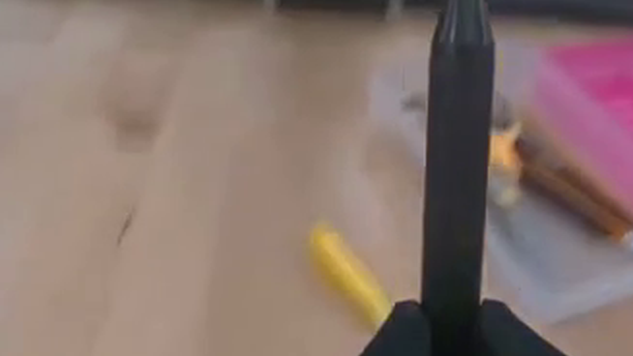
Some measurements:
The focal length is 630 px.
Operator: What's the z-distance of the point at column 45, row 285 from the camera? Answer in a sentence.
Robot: From where the picture was taken, the point at column 45, row 285 is about 0.326 meters away.
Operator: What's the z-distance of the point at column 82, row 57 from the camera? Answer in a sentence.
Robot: From where the picture was taken, the point at column 82, row 57 is about 0.486 meters away.
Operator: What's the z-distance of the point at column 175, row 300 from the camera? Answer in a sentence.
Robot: From where the picture was taken, the point at column 175, row 300 is about 0.321 meters away.
